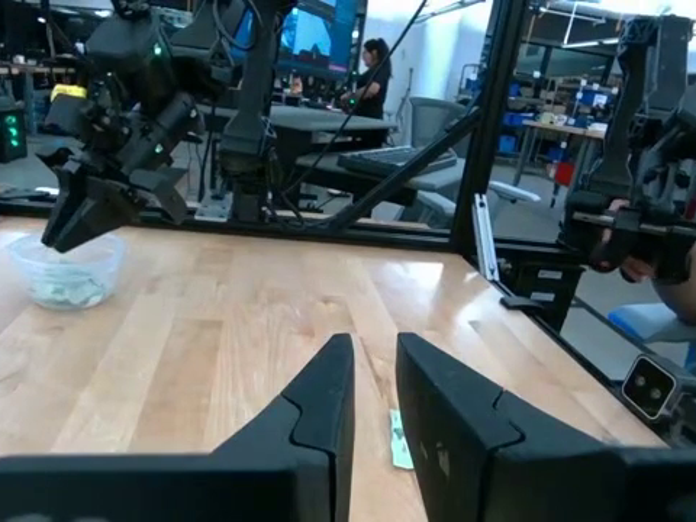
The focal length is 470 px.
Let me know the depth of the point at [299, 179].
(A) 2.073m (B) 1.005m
(B) 1.005m
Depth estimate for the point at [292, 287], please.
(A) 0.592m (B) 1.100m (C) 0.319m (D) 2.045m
(A) 0.592m
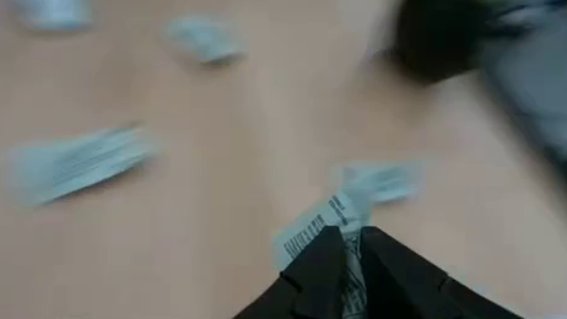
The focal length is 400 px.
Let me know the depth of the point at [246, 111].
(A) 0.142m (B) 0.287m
(B) 0.287m
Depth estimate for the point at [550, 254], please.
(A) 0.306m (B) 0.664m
(A) 0.306m
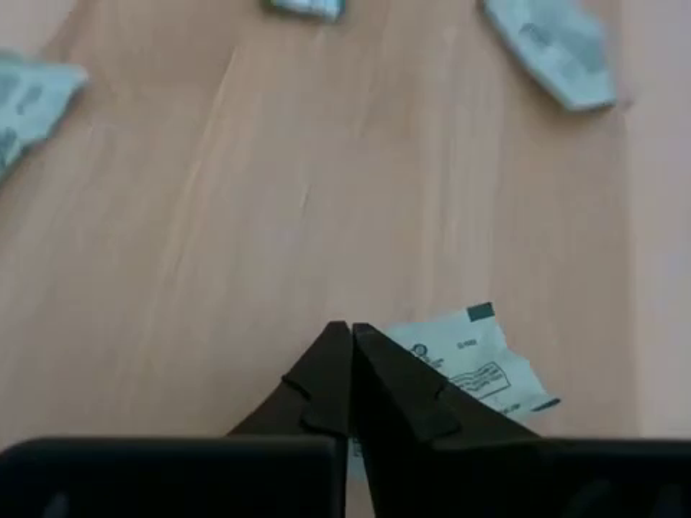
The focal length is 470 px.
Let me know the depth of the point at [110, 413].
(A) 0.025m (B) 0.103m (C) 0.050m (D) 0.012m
(B) 0.103m
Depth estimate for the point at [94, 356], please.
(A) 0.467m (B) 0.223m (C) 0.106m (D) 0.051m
(C) 0.106m
